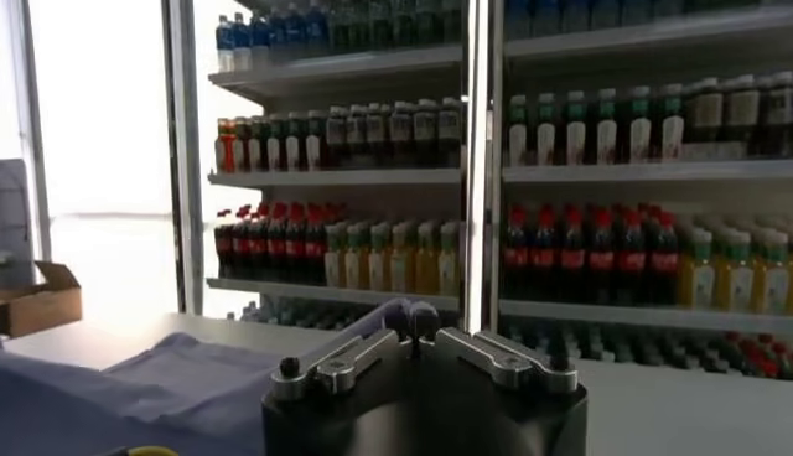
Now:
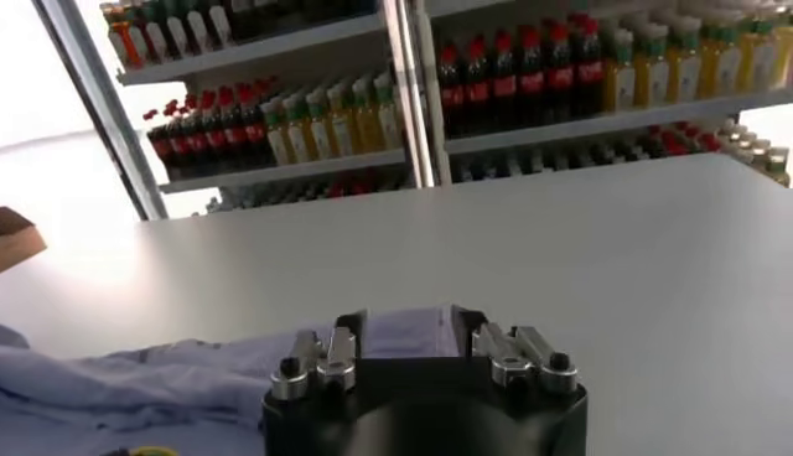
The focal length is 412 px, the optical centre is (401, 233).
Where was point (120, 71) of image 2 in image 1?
[213, 171]
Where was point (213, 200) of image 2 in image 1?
[252, 304]
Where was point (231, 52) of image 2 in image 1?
[313, 175]
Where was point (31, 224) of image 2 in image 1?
[77, 286]
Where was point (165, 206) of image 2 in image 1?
[203, 300]
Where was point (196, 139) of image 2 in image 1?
[257, 243]
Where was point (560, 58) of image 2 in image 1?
[632, 243]
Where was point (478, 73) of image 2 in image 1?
[546, 240]
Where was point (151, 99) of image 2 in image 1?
[229, 200]
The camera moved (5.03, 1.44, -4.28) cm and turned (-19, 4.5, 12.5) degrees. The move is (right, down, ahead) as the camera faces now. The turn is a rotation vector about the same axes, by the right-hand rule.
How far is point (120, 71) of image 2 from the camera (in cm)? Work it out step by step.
Same point in image 1: (213, 171)
Lens distortion: small
With the camera's turn undone = (213, 171) rotated by (19, -4.5, -12.5) degrees = (125, 68)
Disparity in x = 125 − 120 = 5 px, too small to triangulate
Depth ≈ 131.0 cm
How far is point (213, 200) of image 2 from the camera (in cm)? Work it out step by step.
Same point in image 1: (252, 304)
Lens distortion: small
With the camera's turn undone = (252, 304) rotated by (19, -4.5, -12.5) degrees = (221, 202)
Disparity in x = 221 − 213 = 8 px, too small to triangulate
Depth ≈ 160.1 cm
